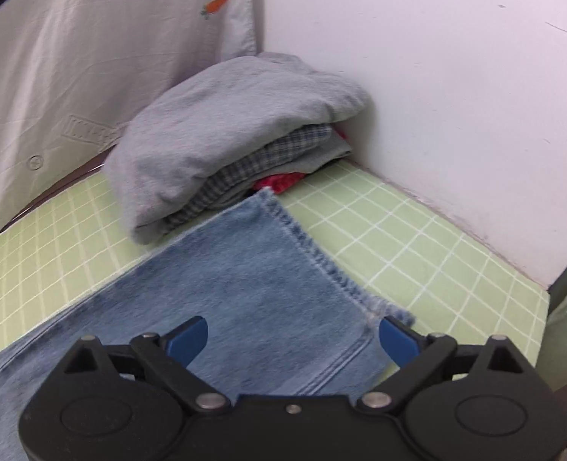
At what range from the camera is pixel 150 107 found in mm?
336

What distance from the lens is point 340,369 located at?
19.5cm

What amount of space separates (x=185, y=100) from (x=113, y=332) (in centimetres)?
29.4

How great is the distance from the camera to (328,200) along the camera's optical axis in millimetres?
363

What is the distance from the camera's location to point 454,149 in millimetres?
299

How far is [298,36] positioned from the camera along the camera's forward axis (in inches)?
15.44

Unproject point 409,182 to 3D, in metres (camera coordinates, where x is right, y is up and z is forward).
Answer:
(0.181, 0.072, 0.376)

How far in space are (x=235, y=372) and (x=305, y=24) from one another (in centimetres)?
48.1

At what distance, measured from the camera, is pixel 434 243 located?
0.307 meters

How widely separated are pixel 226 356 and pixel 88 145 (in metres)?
0.447

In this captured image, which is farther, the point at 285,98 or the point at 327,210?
the point at 327,210

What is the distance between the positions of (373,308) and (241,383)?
123 mm

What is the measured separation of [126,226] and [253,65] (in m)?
0.276

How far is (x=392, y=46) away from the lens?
0.964 feet

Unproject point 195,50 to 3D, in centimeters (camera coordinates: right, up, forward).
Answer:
(-17.4, 35.0, 45.0)

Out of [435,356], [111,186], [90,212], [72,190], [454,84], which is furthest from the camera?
[72,190]

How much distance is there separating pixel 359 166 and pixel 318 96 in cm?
15.4

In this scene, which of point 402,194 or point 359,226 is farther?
point 402,194

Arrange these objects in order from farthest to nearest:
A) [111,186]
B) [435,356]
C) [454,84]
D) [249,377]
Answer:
[111,186]
[454,84]
[249,377]
[435,356]

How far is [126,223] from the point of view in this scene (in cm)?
27.1

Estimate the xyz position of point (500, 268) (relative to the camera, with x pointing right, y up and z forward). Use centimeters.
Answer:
(27.0, -4.3, 27.5)

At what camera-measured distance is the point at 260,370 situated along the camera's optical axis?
192 mm
